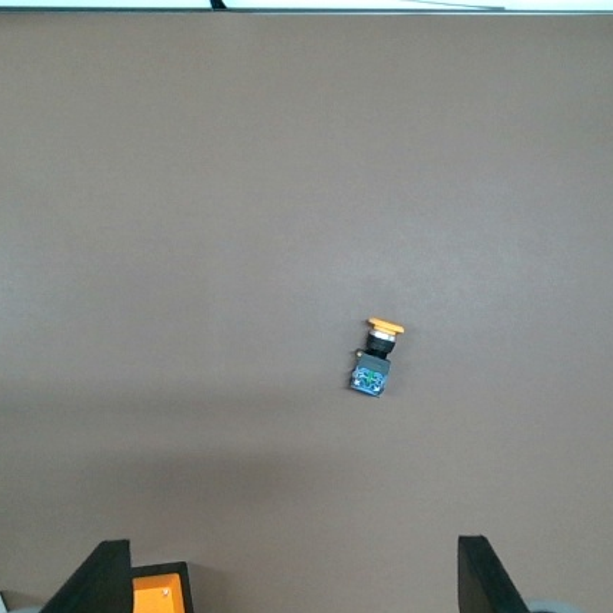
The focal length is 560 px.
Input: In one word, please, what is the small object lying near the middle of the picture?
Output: Button
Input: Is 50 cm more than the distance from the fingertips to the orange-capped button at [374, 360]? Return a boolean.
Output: True
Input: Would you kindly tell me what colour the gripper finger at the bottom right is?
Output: The gripper finger at the bottom right is black.
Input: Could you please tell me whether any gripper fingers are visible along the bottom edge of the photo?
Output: Yes, they are.
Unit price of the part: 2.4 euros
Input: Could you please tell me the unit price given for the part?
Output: The unit price of the part is 2.4 euros.
